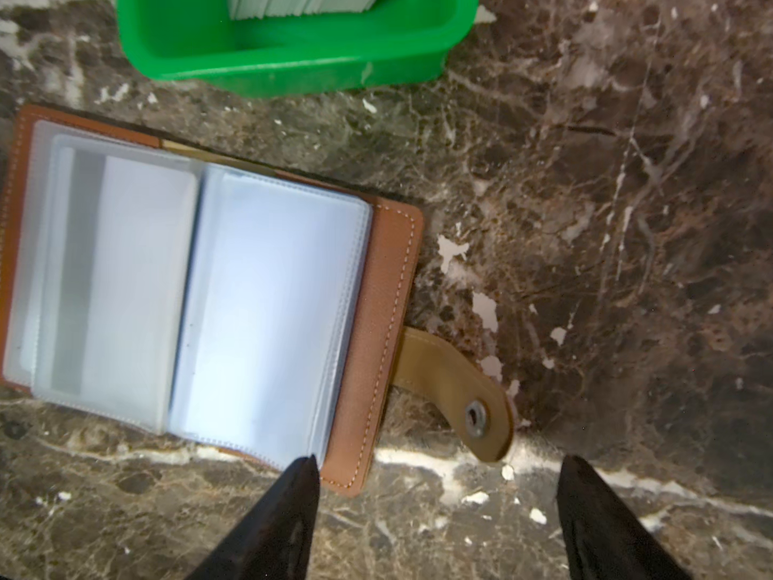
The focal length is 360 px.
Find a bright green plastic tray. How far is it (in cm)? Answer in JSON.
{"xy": [388, 45], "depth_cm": 9.1}
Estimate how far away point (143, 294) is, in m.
0.13
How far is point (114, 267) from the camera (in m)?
0.13
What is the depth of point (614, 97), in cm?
12.8
